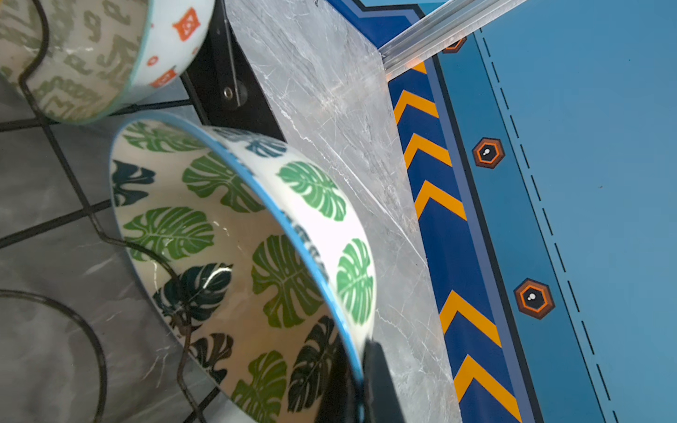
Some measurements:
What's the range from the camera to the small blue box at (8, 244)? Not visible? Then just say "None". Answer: None
How far away from the viewer does point (500, 389) sit? Answer: 16.9 in.
Find a leaf-patterned bowl and give the pixel. Not visible? Then just say "None". Answer: (238, 259)
